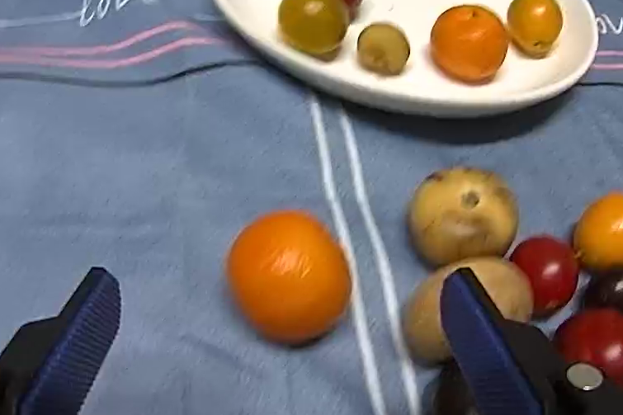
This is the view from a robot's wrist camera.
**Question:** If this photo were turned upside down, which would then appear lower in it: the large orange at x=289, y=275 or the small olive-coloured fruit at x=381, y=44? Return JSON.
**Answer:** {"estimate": "the small olive-coloured fruit"}

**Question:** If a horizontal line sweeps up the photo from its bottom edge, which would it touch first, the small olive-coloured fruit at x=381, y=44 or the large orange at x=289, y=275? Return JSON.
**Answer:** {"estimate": "the large orange"}

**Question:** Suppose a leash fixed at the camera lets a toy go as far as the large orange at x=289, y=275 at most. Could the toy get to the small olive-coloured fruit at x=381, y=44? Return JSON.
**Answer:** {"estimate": "no"}

